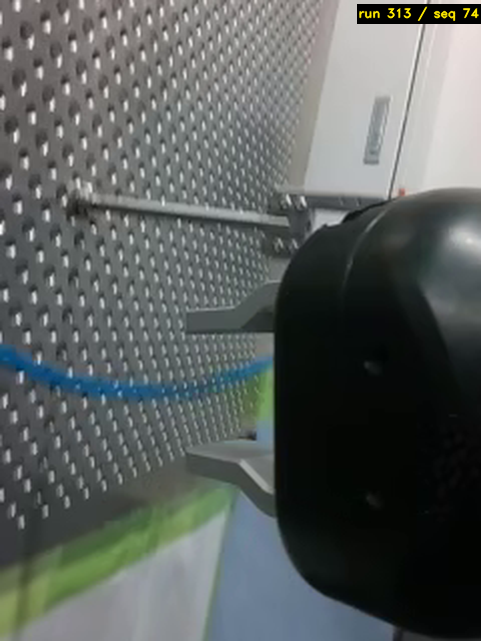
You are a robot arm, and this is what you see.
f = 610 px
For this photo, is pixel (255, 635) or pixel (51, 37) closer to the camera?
pixel (51, 37)

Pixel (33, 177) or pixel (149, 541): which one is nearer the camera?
pixel (33, 177)

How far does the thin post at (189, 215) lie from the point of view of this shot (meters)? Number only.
0.296

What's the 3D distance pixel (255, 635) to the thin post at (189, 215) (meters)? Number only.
0.753

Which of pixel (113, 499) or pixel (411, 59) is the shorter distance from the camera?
pixel (113, 499)

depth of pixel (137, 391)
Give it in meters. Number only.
0.413

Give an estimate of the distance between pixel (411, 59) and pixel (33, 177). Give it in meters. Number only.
0.984

